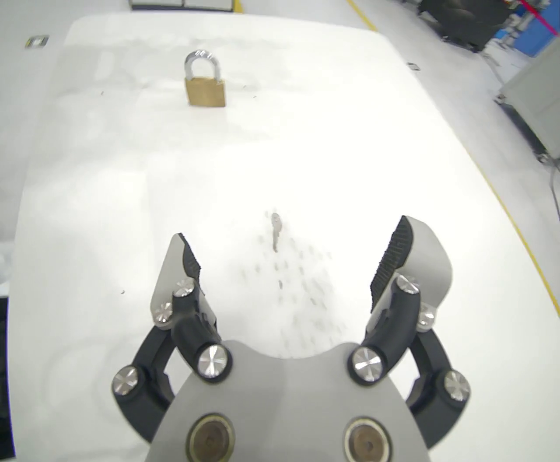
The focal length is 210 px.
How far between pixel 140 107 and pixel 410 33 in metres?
3.43

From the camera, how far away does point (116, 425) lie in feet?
0.42

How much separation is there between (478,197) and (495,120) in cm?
268.3

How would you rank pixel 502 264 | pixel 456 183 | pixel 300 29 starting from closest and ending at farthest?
pixel 502 264 < pixel 456 183 < pixel 300 29

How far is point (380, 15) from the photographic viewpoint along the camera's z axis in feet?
7.74

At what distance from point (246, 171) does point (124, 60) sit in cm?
25.7

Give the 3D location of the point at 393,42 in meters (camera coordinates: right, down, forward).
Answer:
(1.181, -1.869, 2.119)

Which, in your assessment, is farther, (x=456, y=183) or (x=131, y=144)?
(x=456, y=183)

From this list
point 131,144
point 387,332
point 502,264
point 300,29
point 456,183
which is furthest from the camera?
point 300,29

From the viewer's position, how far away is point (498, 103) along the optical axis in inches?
85.92

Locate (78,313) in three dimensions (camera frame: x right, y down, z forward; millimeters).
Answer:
(-163, 77, 153)

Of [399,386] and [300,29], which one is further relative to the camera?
[300,29]

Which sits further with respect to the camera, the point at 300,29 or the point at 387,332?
the point at 300,29

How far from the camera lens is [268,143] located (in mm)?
257

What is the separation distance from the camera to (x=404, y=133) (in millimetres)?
324

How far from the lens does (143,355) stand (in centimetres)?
7.3

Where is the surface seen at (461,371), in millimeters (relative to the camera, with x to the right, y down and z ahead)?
(177, 152, 189)

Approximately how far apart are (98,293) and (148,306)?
4.4cm

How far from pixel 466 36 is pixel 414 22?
72.9 cm

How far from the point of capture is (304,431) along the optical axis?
44 millimetres

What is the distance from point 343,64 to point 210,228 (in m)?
0.38

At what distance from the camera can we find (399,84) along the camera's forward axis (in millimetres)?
383

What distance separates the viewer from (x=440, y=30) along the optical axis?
2721 mm
